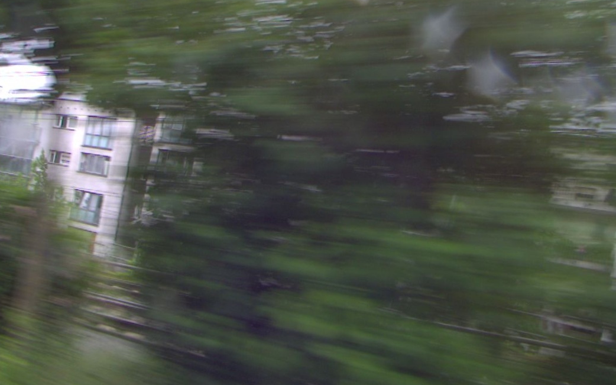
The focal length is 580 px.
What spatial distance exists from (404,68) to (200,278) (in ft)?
5.97

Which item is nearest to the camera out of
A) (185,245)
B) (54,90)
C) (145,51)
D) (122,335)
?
(145,51)

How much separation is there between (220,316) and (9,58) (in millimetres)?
3707

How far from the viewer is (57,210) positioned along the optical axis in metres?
5.75

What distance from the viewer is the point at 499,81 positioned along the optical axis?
90.4 inches

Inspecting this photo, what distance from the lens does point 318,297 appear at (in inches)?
104

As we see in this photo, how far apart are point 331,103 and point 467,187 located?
720 millimetres

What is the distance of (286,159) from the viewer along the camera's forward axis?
3.12 m

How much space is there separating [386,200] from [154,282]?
219cm

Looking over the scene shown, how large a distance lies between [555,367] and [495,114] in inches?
74.6

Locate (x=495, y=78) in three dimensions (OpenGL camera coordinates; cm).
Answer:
(72, 42, -232)

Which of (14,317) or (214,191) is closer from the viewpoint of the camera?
(214,191)

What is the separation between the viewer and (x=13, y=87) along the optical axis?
489cm

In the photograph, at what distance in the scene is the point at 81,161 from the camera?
44.2 metres

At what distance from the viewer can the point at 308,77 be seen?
231 centimetres

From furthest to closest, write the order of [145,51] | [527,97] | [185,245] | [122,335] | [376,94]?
[122,335]
[185,245]
[145,51]
[527,97]
[376,94]

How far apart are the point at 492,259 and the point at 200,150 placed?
194cm

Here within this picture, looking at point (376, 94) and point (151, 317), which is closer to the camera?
point (376, 94)

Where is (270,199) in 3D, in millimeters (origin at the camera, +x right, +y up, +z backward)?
(-194, -36, -3001)

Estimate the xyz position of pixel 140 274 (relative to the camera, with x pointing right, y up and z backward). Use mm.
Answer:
(-1214, -573, -4148)

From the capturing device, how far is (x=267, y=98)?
295cm

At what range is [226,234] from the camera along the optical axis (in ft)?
10.5
